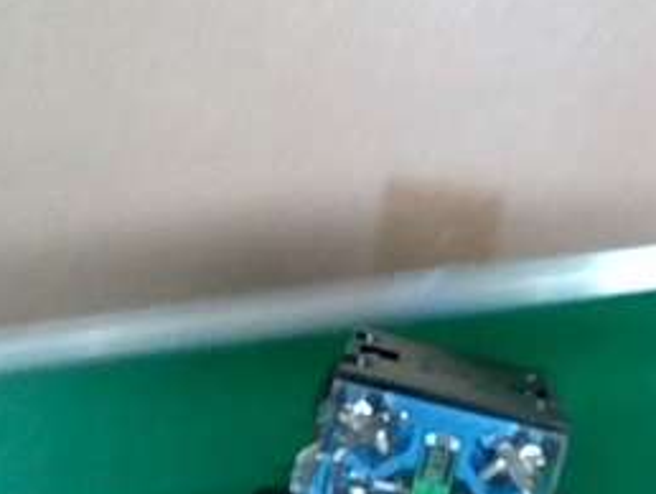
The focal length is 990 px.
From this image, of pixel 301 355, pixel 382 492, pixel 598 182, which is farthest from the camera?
pixel 598 182

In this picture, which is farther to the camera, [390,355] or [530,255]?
[530,255]

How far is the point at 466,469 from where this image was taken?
5.34 inches

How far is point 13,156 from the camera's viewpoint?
25.0 centimetres

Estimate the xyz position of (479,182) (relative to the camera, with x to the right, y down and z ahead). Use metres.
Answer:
(0.037, -0.016, 0.238)

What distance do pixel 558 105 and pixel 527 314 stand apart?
8.1 centimetres

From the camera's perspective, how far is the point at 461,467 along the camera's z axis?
136 millimetres

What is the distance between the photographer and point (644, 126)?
23.1 cm

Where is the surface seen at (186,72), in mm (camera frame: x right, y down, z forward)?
(-33, -42, 242)

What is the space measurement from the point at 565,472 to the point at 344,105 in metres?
0.11

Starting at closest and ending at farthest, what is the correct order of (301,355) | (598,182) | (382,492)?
(382,492)
(301,355)
(598,182)

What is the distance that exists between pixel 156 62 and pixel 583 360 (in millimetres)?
129

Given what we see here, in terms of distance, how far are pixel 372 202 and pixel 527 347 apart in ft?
0.27

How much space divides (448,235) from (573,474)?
0.08m

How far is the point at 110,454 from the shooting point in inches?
7.13

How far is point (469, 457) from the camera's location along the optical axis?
0.14 m

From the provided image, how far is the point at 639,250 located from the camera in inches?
9.23

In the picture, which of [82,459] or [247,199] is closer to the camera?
[82,459]

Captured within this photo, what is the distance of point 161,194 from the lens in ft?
0.81

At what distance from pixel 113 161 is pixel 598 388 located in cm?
13.3

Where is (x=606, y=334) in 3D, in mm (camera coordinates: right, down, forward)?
(49, 15, 168)

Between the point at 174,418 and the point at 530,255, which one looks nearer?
the point at 174,418

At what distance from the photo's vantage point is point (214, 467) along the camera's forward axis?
0.18m
